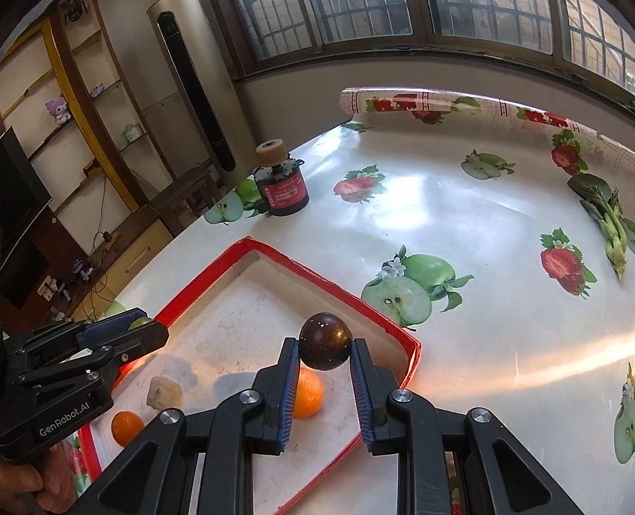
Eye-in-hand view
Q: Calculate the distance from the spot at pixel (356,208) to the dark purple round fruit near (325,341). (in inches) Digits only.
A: 8.5
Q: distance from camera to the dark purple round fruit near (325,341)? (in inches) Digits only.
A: 4.6
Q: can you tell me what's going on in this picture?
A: a gripper is holding a dark, shiny round object above a red-rimmed white tray with a few other round items in it, on a table with a fruit-print cover, and a small bottle and a leafy green vegetable sit nearby.
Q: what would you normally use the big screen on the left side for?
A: it looks like a tv, which is normally used for watching shows and videos.
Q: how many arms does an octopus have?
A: eight arms
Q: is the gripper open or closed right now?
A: it's partly closed, with its jaws around something.
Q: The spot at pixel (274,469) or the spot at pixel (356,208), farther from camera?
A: spot at pixel (356,208)
